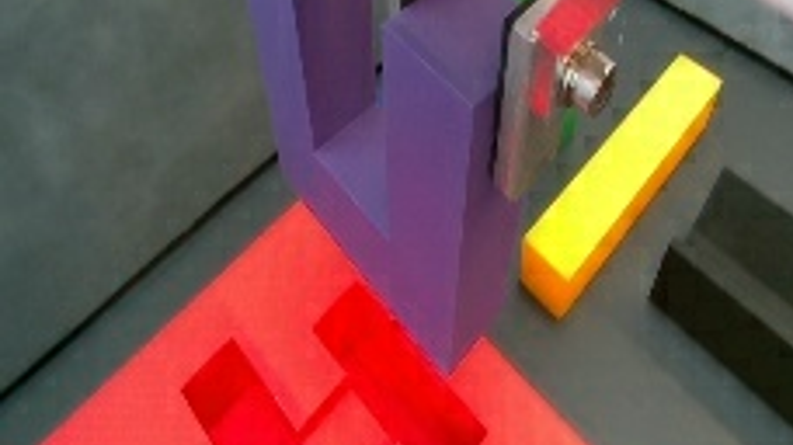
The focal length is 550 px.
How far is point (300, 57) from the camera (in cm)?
17.7
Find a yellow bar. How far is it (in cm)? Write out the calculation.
Location: (610, 192)
Edges: (531, 291), (707, 71)
Apparent span = √((707 - 531)² + (291 - 71)²) = 282 px
Physical span ≈ 20.1 cm
Distance = focal length · physical span / apparent span = 550 · 20.1 / 282 = 39.2 cm
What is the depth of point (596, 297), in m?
0.38
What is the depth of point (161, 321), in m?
0.38
